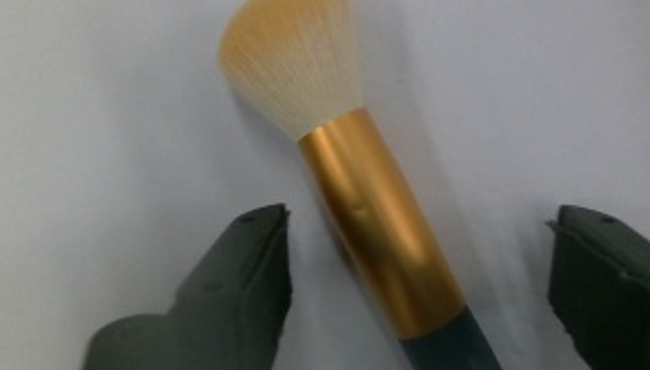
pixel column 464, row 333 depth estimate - 9.7 centimeters
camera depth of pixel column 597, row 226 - 7.9 centimeters
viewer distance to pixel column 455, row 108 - 11.1 centimeters
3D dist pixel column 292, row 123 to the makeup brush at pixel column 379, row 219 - 2.6 centimeters
